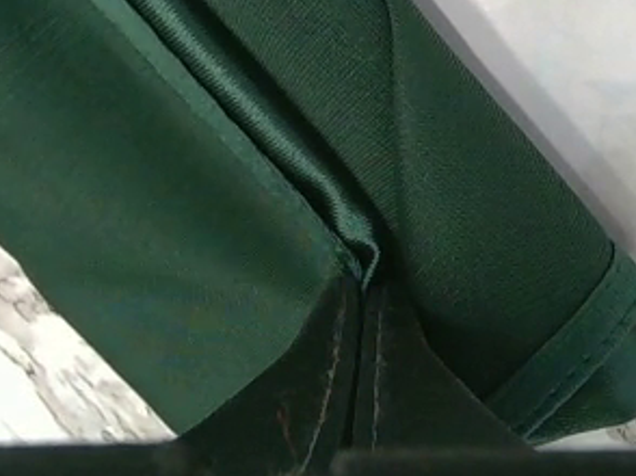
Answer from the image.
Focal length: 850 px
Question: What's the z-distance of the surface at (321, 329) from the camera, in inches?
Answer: Approx. 4.7 inches

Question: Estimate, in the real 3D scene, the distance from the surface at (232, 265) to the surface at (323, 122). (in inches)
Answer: Approx. 1.4 inches

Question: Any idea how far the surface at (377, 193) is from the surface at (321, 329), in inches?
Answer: Approx. 1.0 inches

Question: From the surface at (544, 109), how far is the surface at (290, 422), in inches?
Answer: Approx. 2.6 inches

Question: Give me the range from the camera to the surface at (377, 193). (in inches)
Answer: Approx. 5.3 inches

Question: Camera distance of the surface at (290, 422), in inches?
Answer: Approx. 3.5 inches

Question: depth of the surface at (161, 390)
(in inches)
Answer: Approx. 7.3 inches

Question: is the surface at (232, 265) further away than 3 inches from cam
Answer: Yes

